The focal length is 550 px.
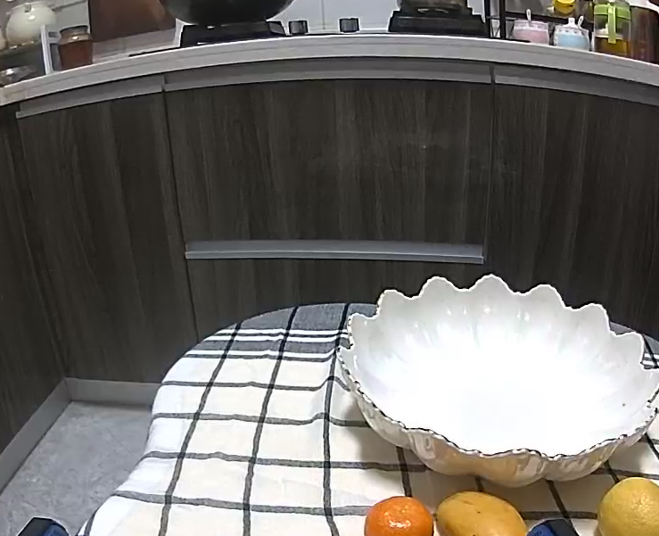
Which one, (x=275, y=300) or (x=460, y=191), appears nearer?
(x=460, y=191)

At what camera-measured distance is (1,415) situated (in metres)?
0.983

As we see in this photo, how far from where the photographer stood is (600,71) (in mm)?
838

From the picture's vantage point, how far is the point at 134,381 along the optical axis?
1.215m

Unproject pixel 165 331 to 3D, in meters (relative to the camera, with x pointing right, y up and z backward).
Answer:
(-0.357, -0.132, -1.154)

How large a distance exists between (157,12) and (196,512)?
143.7 cm

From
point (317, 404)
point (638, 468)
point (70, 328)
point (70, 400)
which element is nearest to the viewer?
point (638, 468)

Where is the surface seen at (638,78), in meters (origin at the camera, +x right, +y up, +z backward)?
(0.547, 0.362, -0.830)

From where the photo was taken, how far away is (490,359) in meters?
0.536

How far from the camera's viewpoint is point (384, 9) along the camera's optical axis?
137.0cm

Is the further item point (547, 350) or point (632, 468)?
point (547, 350)

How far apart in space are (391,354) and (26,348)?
932mm

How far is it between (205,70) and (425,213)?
1.567ft

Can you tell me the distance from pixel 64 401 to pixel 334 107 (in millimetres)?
957

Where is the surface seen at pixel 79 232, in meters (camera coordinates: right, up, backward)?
(-0.524, 0.091, -1.080)

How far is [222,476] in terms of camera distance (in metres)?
0.398

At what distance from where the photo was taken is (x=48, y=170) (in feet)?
3.386

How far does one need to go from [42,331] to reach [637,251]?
1.299 m

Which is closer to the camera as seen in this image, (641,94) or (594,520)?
(594,520)

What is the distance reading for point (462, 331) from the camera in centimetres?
55.5

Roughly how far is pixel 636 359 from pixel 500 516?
0.226m

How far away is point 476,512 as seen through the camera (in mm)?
320

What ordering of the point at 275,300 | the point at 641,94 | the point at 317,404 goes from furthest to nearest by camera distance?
the point at 275,300
the point at 641,94
the point at 317,404
